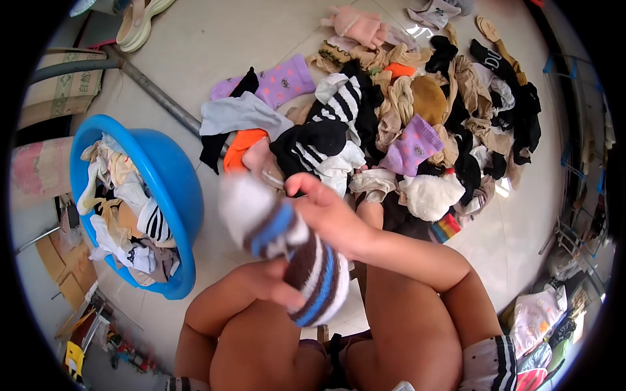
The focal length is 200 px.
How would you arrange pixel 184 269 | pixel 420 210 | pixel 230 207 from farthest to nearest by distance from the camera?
pixel 420 210, pixel 184 269, pixel 230 207

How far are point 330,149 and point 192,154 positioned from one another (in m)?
0.35

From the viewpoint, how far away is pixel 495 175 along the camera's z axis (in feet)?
1.41

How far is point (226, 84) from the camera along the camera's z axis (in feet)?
1.18

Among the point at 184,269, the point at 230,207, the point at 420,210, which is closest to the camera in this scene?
the point at 230,207

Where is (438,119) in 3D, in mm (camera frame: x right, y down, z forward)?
(253, -153, 334)

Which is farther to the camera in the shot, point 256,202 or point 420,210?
point 420,210

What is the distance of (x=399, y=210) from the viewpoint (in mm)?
437

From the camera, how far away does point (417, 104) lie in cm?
34.5

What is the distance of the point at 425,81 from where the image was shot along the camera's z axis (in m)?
0.33

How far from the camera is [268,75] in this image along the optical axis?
35.9cm

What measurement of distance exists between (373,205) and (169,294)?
0.56 m

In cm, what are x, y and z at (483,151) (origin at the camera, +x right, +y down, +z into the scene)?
(48.9, -12.3, 41.9)

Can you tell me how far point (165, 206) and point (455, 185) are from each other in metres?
0.56

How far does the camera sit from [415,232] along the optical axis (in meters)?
0.47

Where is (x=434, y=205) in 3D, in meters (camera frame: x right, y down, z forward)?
(0.252, 0.024, 0.370)

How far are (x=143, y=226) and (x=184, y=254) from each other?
0.10 m

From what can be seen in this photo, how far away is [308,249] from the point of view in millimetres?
184

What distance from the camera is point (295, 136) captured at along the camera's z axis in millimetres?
302

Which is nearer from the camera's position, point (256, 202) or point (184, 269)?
point (256, 202)

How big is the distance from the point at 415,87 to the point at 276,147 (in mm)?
319

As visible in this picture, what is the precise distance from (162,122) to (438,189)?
0.66 meters
